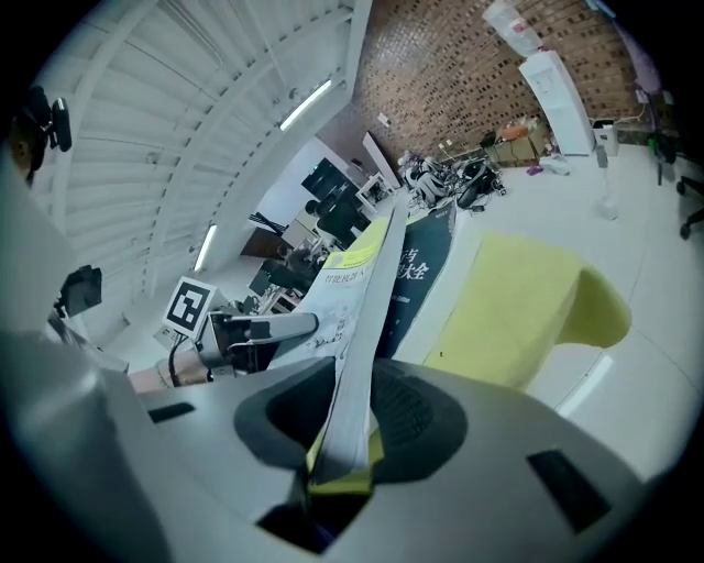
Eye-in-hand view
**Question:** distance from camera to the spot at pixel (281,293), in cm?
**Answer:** 264.1 cm.

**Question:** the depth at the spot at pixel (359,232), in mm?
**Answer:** It's roughly 2009 mm from the lens.

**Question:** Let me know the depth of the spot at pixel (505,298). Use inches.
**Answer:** I'd say 4.4 in.

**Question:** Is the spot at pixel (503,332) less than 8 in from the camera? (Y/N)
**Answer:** Y

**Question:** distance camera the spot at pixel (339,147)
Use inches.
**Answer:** 185.9 in from the camera.

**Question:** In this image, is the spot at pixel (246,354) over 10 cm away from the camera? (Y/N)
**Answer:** Y

